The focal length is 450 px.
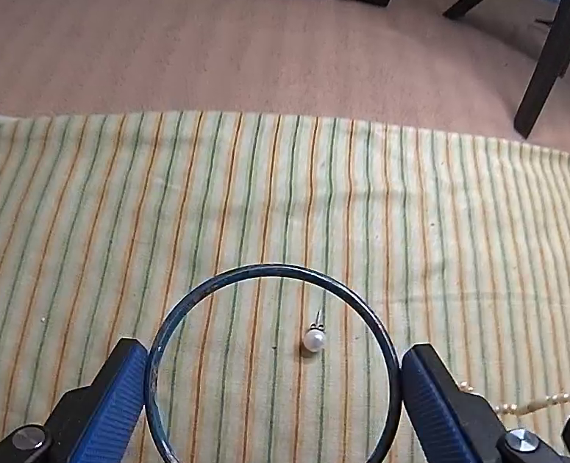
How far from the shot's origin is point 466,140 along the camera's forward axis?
24.7cm

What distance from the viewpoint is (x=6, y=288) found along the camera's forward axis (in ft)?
0.520

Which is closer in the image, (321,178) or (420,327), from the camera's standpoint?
(420,327)

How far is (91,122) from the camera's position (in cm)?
20.2

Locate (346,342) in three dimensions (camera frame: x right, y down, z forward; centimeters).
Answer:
(2.5, 4.4, 17.8)

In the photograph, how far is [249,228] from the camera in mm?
194

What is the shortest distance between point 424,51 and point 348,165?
140 mm

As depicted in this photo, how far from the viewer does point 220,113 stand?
8.71 inches

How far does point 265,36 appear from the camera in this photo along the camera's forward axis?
0.269m

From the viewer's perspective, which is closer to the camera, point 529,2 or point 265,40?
point 265,40

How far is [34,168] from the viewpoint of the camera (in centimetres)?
18.7

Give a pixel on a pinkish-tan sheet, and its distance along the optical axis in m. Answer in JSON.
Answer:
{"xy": [197, 41], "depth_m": 0.255}

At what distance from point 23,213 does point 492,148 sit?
9.98 inches

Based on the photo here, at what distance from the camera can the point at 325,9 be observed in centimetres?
29.9

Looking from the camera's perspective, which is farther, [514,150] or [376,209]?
[514,150]

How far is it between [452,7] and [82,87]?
0.979ft

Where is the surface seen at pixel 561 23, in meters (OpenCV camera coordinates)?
(0.183, -0.137, 0.235)

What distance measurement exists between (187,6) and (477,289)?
0.248m
